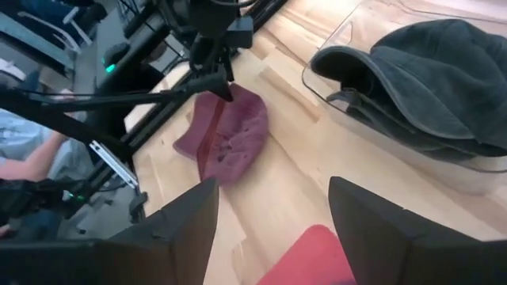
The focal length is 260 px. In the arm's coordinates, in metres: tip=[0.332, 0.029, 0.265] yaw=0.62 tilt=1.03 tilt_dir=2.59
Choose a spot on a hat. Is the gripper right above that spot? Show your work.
Hat: pixel (436, 63)
Where the gripper would land: (385, 260)
Offset right in the picture ≈ 0.107 m
Offset up in the picture ≈ 0.163 m
Picture right, in the arm's axes = (cos(yaw), sin(yaw)) = (cos(0.62), sin(0.62)) = (0.814, 0.581)
Picture up, in the arm's axes = (-sin(yaw), cos(yaw)) = (-0.581, 0.814)
Move = offset right × picture right + offset up × picture up = 0.107 × (0.814, 0.581) + 0.163 × (-0.581, 0.814) = (-0.008, 0.195) m
Target = tip + move = (0.332, 0.029) + (-0.008, 0.195) = (0.324, 0.224) m
Length of the move = √((-0.008)² + 0.195²) = 0.195 m
Lined up (within 0.02 m)? 0.195 ≥ 0.02, so no
